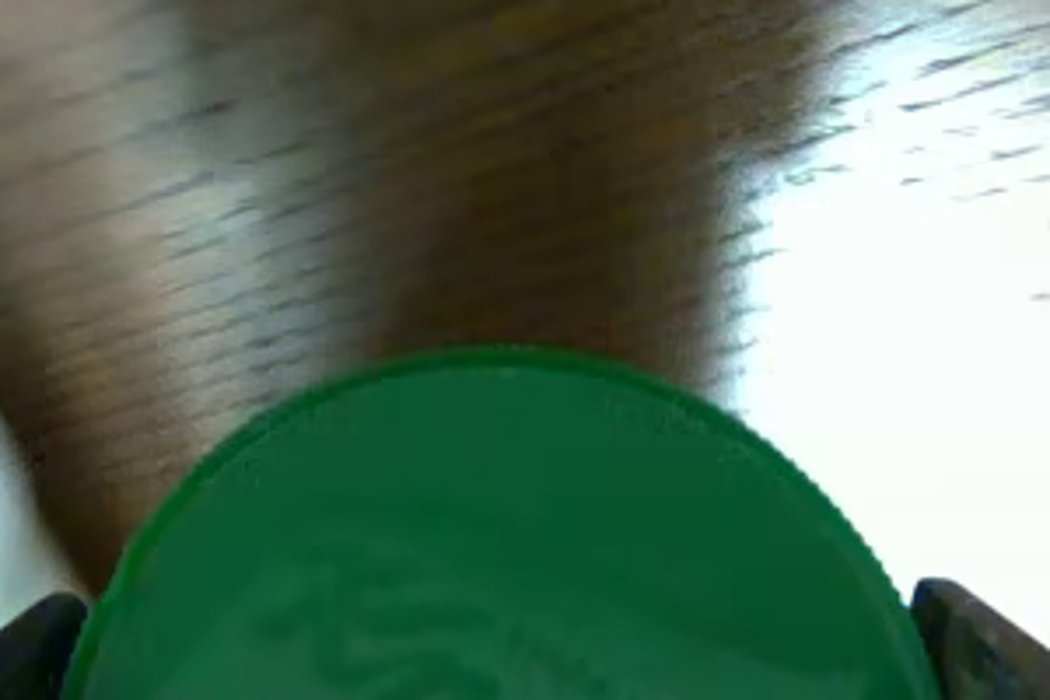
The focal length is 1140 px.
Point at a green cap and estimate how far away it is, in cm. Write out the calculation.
Pixel: (505, 666)
Opposite edges: (89, 630), (911, 630)
Apparent size = 911 − 89 = 822 px
True size ≈ 5.4 cm
Depth = focal length × true size ÷ apparent size = 1140 × 5.4 ÷ 822 = 7.5 cm
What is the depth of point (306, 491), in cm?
7.7
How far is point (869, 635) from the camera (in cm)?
7.5
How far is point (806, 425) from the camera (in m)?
0.131
